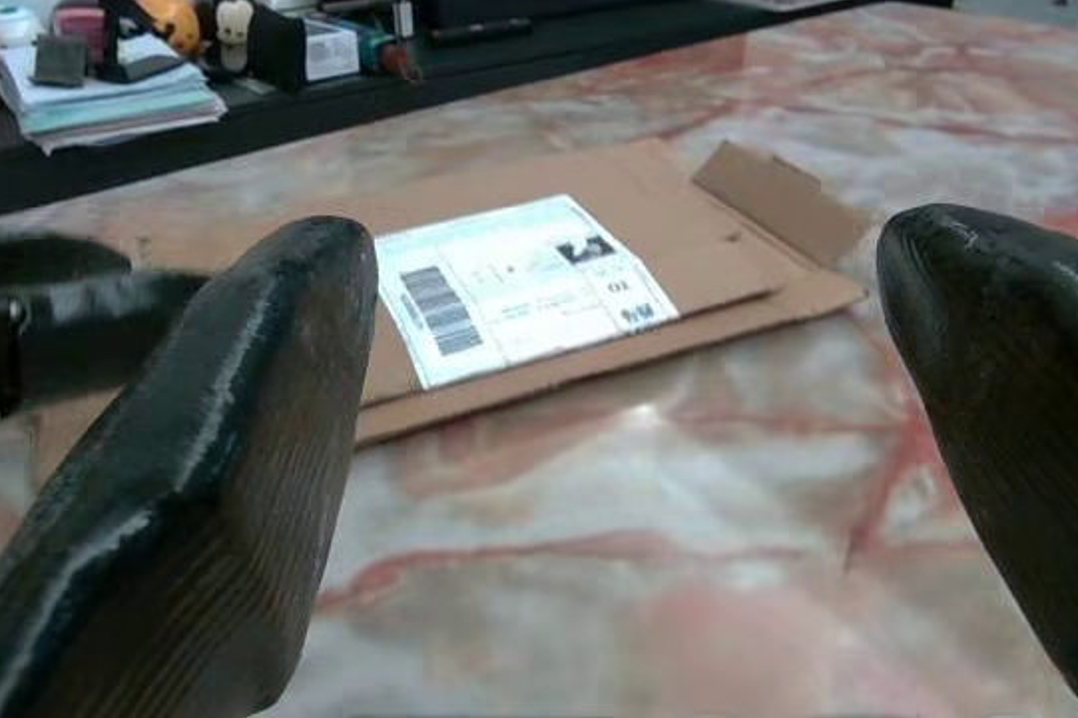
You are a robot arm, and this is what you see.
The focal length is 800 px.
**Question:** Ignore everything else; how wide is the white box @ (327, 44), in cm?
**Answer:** ~7.5 cm.

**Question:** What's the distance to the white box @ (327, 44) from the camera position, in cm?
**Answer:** ~112.0 cm.

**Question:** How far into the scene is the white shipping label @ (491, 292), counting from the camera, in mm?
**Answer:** ~309 mm.

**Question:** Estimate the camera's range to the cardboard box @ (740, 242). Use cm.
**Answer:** ~35.3 cm.

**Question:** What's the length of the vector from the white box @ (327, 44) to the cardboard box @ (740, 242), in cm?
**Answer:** ~91.5 cm.

